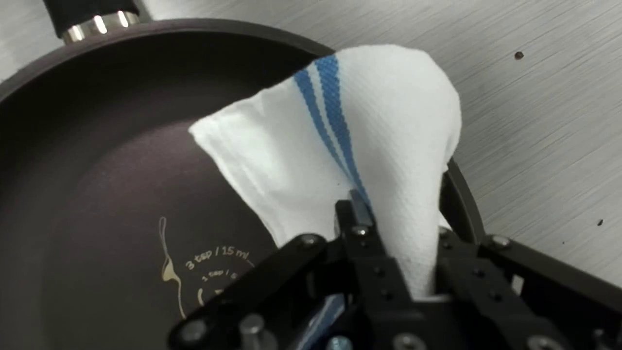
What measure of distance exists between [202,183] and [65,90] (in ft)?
0.30

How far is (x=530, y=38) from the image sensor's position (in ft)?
0.85

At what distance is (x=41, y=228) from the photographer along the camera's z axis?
227mm

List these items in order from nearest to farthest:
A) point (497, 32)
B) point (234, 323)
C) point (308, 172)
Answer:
point (234, 323), point (308, 172), point (497, 32)

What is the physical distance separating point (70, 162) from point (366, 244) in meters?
0.20

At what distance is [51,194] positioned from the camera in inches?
8.90

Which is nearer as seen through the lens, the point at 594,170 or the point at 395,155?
the point at 395,155

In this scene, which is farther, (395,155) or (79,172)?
(79,172)

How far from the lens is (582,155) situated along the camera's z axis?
26.6 cm

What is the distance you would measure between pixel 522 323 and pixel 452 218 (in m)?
0.15

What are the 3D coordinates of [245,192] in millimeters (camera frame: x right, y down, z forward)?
(-34, 8, 183)

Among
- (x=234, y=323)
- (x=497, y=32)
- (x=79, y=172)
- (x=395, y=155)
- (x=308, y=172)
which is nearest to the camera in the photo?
(x=234, y=323)

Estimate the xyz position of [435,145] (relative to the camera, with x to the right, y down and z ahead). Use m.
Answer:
(0.045, -0.011, 0.129)

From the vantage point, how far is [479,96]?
257 mm

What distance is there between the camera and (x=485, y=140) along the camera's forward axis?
0.26 meters

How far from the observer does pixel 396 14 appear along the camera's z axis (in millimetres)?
254

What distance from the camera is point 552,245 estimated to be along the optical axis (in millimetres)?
266

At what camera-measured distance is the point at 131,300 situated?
236 millimetres

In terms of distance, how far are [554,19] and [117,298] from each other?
36.5cm

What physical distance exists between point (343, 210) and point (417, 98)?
0.176ft

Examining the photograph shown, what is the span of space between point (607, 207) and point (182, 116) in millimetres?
316

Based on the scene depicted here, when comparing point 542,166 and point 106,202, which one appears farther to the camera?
point 542,166

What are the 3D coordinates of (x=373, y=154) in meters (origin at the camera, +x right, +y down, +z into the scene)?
(0.023, -0.008, 0.133)
